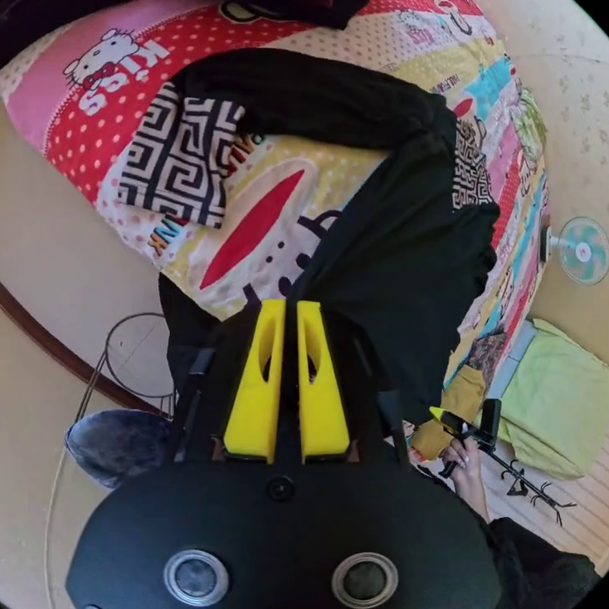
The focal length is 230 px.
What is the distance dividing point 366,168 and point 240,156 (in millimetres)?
169

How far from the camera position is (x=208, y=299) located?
0.24 meters

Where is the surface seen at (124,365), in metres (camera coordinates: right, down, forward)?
(-0.711, 0.243, 0.739)

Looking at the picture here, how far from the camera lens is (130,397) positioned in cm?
75.7

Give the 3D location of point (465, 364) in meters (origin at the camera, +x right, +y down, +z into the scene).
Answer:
(0.525, 0.193, 0.645)

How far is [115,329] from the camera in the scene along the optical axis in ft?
2.26

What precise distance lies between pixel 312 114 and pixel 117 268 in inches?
30.90

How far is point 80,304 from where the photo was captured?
601 millimetres

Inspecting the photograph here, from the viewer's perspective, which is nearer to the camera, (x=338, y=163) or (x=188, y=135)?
(x=188, y=135)

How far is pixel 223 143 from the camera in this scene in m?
0.16

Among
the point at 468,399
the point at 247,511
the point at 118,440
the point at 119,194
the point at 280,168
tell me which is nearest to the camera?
the point at 247,511

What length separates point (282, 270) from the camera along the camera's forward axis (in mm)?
259

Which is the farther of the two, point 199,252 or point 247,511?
point 199,252

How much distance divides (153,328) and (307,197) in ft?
2.60

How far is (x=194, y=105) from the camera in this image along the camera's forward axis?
143 mm

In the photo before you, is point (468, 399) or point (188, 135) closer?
point (188, 135)

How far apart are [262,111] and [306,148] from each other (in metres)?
0.07

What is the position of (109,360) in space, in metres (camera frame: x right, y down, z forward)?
(-0.762, 0.221, 0.705)

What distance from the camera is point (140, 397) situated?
2.627 ft

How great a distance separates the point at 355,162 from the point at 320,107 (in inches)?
3.25

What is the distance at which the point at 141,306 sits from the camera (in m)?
0.71

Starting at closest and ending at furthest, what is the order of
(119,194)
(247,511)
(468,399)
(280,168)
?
(247,511) < (119,194) < (280,168) < (468,399)

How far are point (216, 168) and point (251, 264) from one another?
101 millimetres
